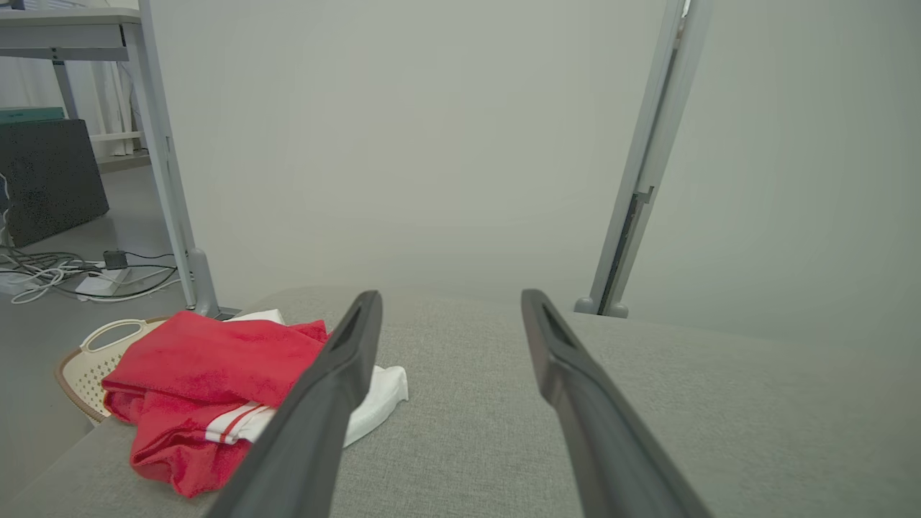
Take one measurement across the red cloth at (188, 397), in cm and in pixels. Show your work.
Real span ~ 13.4 cm
Endpoints: (136, 471), (243, 321)
Apparent span = sqrt((243 - 136)**2 + (471 - 321)**2) = 184 px
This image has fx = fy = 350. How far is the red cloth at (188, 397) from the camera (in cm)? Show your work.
Distance = focal length * real span / apparent span = 350 * 13.4 / 184 = 25.5 cm
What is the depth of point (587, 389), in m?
0.071
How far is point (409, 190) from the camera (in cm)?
76.4
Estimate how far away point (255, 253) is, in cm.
87.5
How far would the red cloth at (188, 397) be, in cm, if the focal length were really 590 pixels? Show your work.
Distance = focal length * real span / apparent span = 590 * 13.4 / 184 = 43.0 cm
